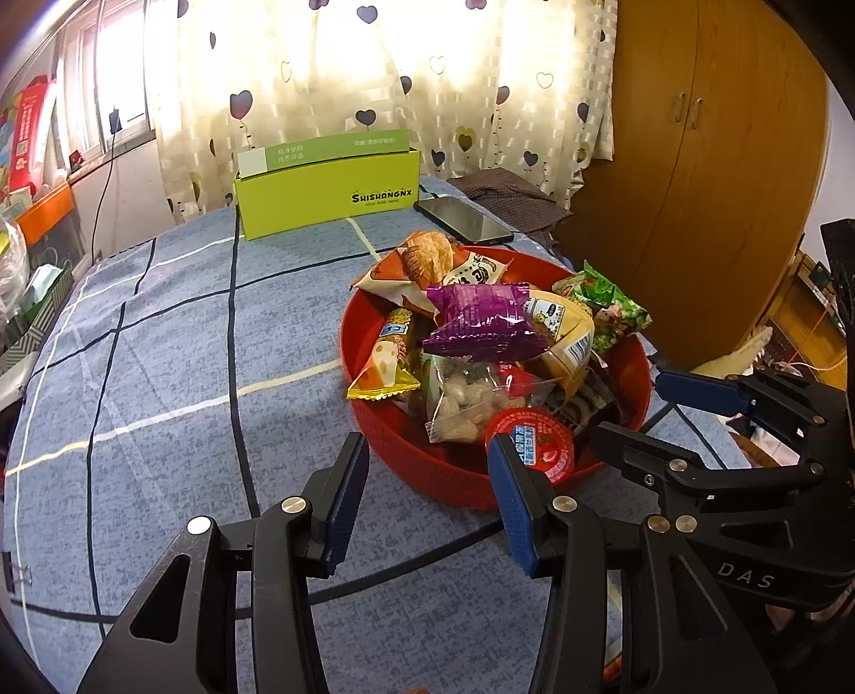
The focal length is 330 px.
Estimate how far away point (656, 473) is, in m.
0.09
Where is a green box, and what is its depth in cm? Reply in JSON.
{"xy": [289, 198], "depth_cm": 38.4}
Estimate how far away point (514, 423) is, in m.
0.16
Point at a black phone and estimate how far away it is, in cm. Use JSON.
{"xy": [461, 220], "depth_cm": 42.9}
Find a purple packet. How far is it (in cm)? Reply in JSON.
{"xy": [485, 321], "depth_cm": 15.3}
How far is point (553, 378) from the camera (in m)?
0.17
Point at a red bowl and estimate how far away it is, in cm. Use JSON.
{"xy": [449, 473], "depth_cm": 14.4}
